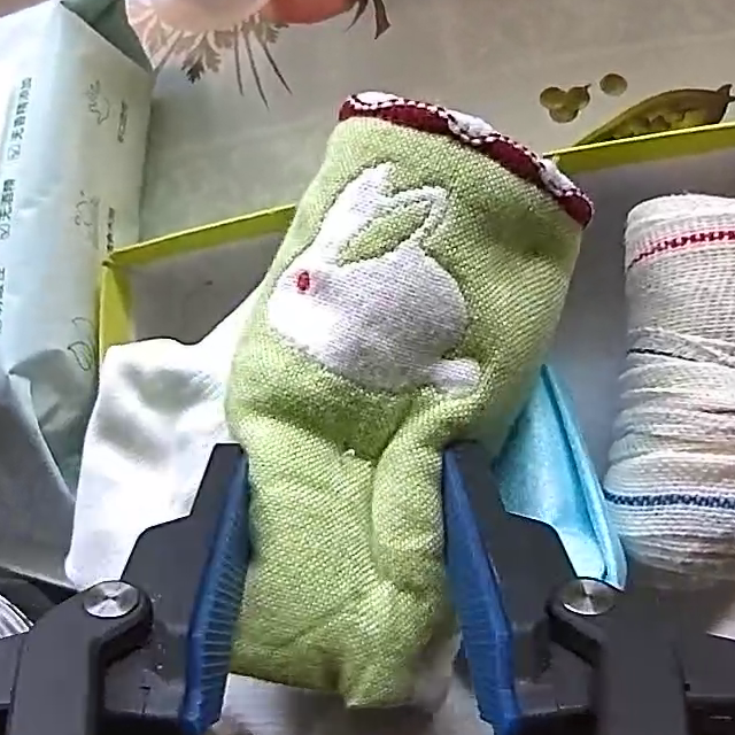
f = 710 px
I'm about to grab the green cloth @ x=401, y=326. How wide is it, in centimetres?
4.9 cm.
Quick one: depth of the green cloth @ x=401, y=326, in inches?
4.5 in.
